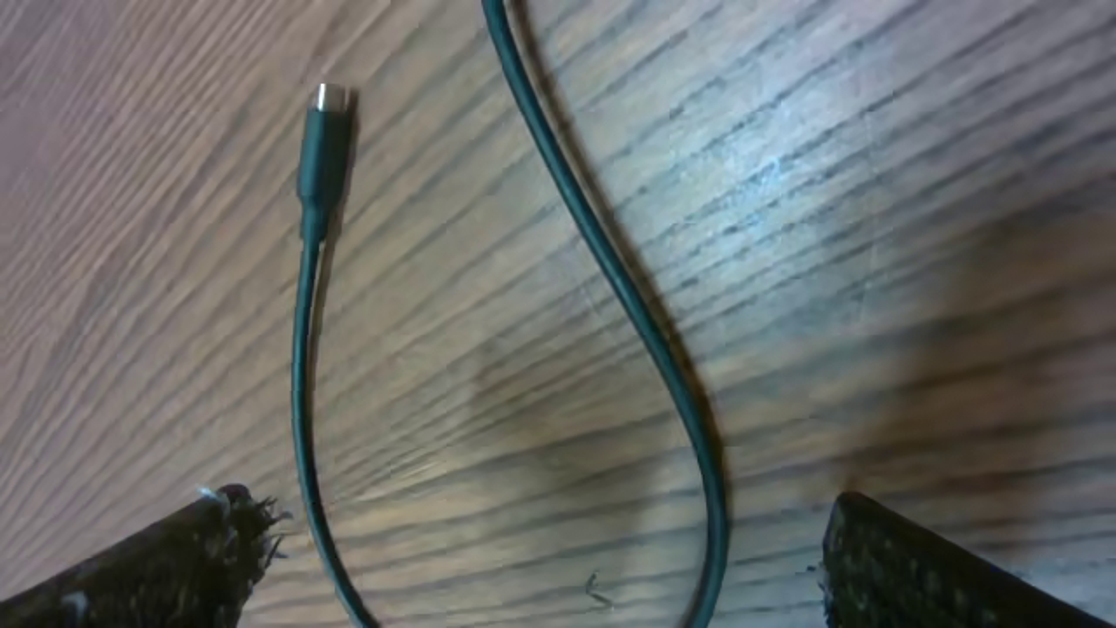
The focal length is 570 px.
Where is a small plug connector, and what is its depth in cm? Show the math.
Pixel: (326, 138)
Endpoints: (312, 245), (335, 86)
Size in pixels = √((335 − 312)² + (245 − 86)²) = 161 px
Actual size ≈ 4.2 cm
Distance = focal length × actual size / size in pixels = 570 × 4.2 / 161 = 14.9 cm
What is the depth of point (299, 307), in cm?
16.2
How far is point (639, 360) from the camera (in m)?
0.122
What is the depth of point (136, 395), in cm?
21.9
